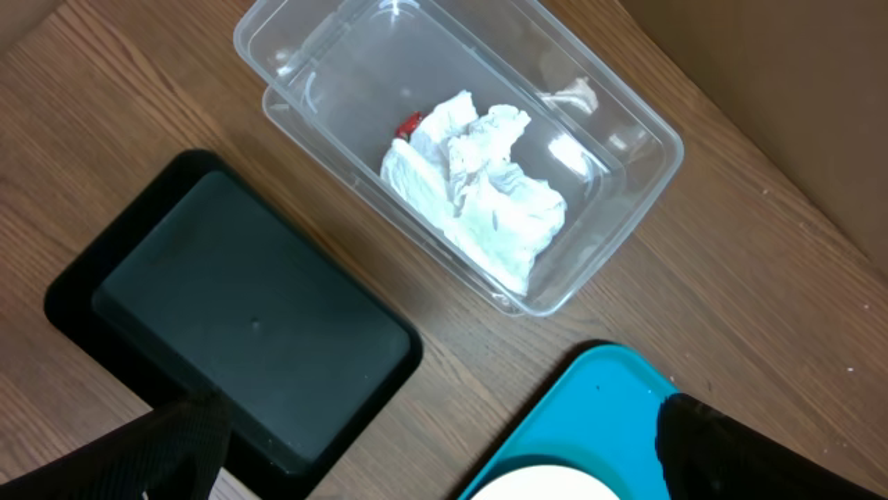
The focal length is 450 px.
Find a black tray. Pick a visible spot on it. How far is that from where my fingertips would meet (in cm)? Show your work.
Where the fingertips would meet: at (441, 411), depth ≈ 9.5 cm
Black tray: at (201, 299), depth ≈ 40.2 cm
Forward = object depth - fingertip depth = 40.2 - 9.5 = 30.7 cm
Right of the fingertips ≈ -21.8 cm
Down from the fingertips ≈ 0.9 cm
Total distance = √(forward² + right² + down²) = √(30.7² + (-21.8)² + 0.9²) = 37.7 cm
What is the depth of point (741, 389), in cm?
45.5
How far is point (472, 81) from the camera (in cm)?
44.0
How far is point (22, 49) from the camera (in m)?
0.40
